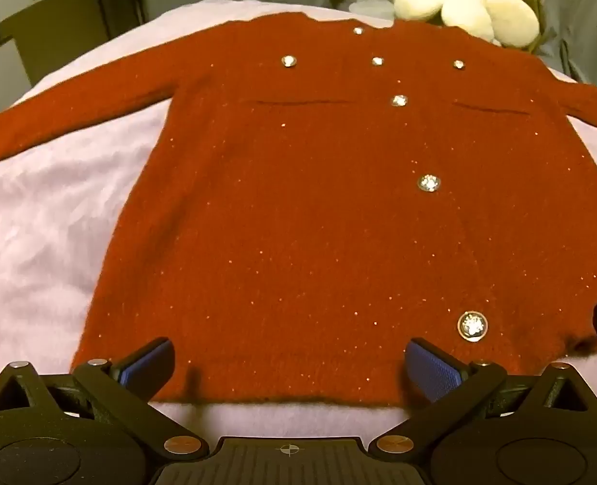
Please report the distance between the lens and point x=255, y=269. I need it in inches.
Approximately 8.1 in.
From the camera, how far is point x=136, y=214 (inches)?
I'd estimate 9.0 in.
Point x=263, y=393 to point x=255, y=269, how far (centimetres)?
About 7.2 cm, straight-line.
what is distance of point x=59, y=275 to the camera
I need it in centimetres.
Around 20.8 cm.
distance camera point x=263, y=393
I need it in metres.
About 0.161 m from the camera.
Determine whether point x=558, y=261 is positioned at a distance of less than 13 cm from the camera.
nope
